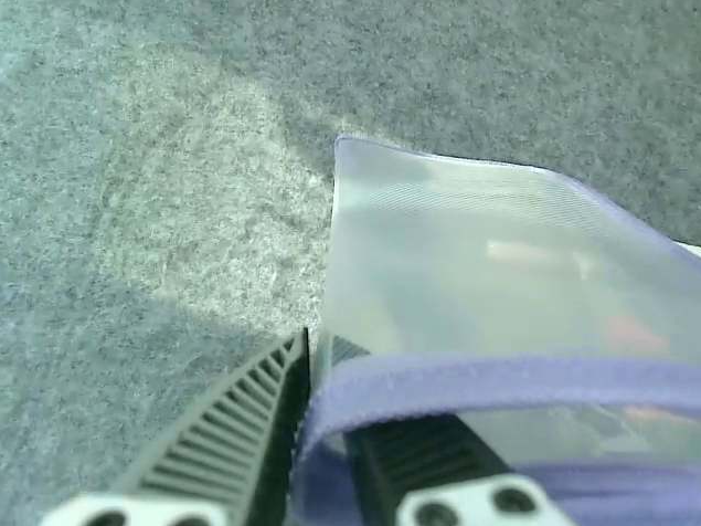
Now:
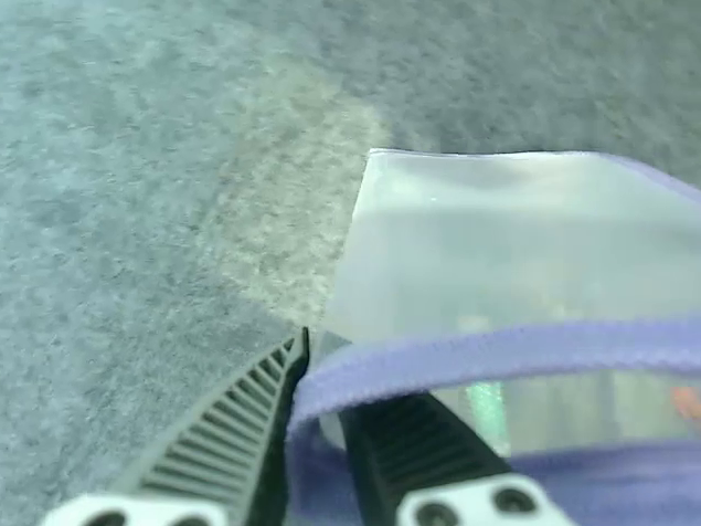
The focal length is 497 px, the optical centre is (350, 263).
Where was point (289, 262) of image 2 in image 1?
[200, 251]
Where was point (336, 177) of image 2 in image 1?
[232, 157]
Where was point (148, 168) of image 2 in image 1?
[27, 183]
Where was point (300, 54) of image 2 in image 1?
[172, 42]
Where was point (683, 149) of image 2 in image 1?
[575, 75]
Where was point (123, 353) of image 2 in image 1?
[31, 384]
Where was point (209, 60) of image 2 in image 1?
[75, 63]
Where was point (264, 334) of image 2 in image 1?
[185, 331]
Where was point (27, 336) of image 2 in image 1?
out of view
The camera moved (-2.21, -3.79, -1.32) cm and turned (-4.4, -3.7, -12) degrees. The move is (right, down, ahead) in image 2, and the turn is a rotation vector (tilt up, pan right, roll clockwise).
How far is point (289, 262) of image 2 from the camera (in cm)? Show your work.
Same point in image 1: (200, 251)
Lens distortion: small
Without the rotation = (200, 251) rotated by (4.4, 3.7, 12) degrees = (243, 186)
Disparity in y = 186 - 262 = -76 px
Pixels from centre = 186 - 263 = -77 px
Depth = (focal length × move down - pixels from centre × move ahead) / disparity = (497 × (-3.79) - (-77) × (-1.32)) / (-76) = (-1883.63 - 101.64) / (-76) = -1985.27 / (-76) = 26.1 cm
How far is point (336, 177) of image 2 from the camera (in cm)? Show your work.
Same point in image 1: (232, 157)
Lens distortion: small
Without the rotation = (232, 157) rotated by (4.4, 3.7, 12) degrees = (292, 99)
Disparity in y = 99 - 177 = -78 px
Pixels from centre = 99 - 263 = -164 px
Depth = (focal length × move down - pixels from centre × move ahead) / disparity = (497 × (-3.79) - (-164) × (-1.32)) / (-78) = (-1883.63 - 216.48) / (-78) = -2100.11 / (-78) = 26.9 cm
